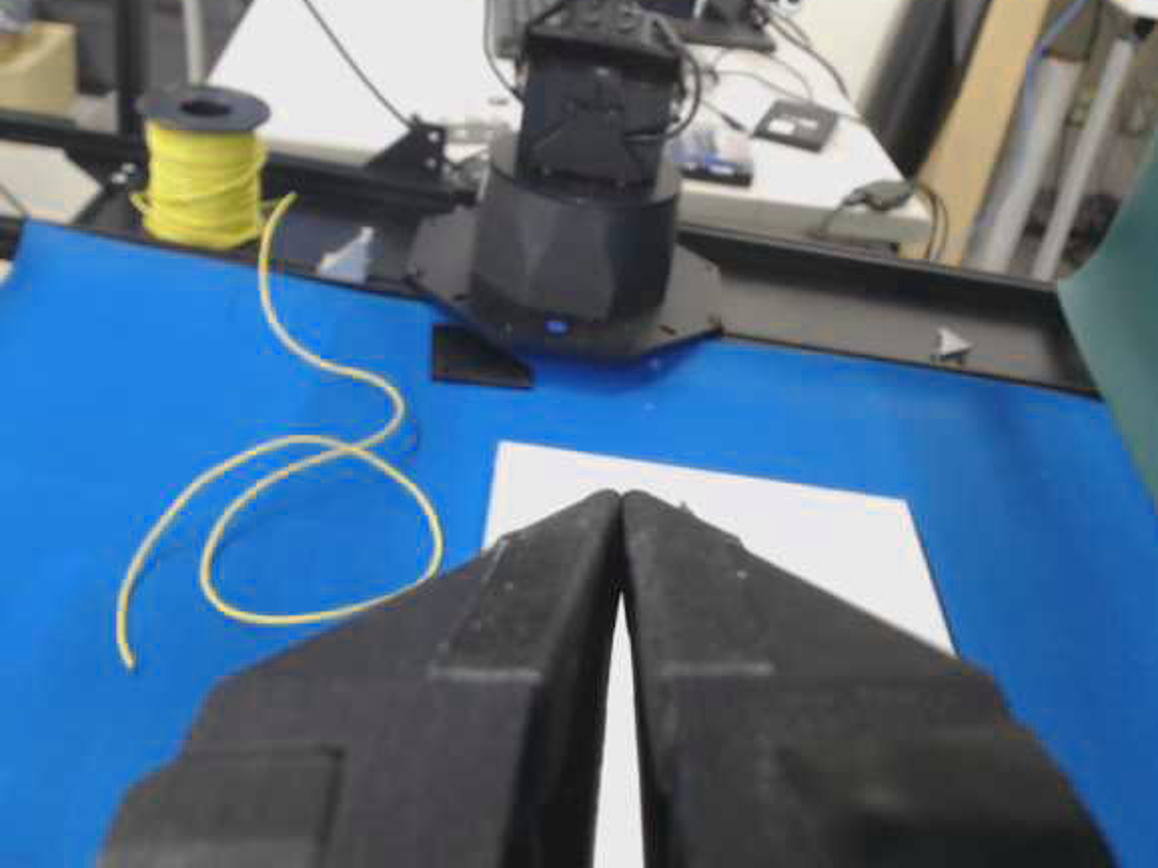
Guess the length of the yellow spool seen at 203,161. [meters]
Roughly 0.102 meters.
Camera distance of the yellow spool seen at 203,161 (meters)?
Roughly 0.780 meters.
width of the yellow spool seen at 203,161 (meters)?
Roughly 0.068 meters.
